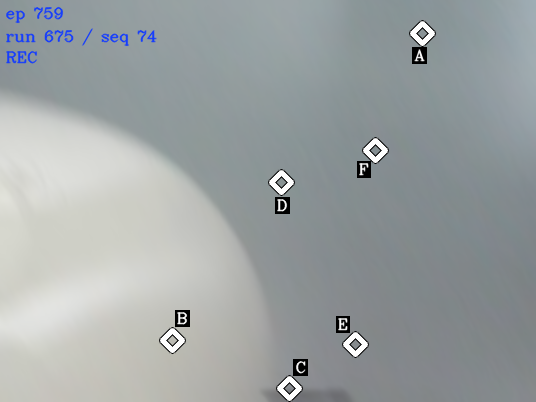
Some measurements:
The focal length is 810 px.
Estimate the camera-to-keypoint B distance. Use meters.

I'd estimate 0.10 m.

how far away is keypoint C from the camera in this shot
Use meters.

Roughly 1.26 m from the viewpoint.

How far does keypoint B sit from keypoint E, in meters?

Best guess: 1.25 m.

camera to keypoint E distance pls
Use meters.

It's roughly 1.32 m from the lens.

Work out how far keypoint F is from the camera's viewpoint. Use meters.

Maybe 1.65 m.

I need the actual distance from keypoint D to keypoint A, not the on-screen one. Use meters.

Around 0.58 m, point to point.

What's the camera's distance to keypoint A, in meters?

About 1.92 m.

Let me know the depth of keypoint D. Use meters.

It's about 1.59 m away.

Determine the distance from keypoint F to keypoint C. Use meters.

About 0.58 m, straight-line.

